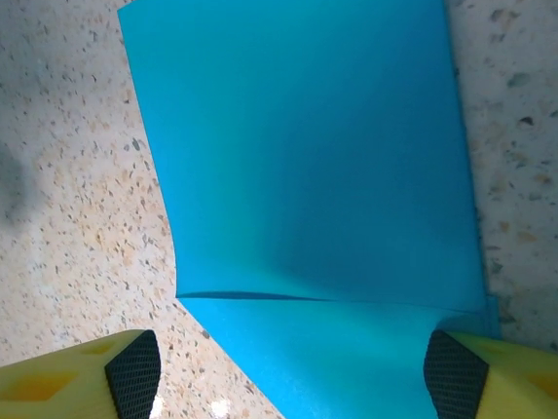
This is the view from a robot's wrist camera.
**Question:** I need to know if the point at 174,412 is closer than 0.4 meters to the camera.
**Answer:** yep

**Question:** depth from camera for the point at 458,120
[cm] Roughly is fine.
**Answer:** 8

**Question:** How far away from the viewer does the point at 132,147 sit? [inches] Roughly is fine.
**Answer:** 6

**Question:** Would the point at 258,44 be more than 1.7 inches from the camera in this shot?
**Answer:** yep

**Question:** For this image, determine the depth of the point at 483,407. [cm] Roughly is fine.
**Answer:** 7

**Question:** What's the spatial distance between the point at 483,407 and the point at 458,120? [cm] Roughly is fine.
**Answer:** 6

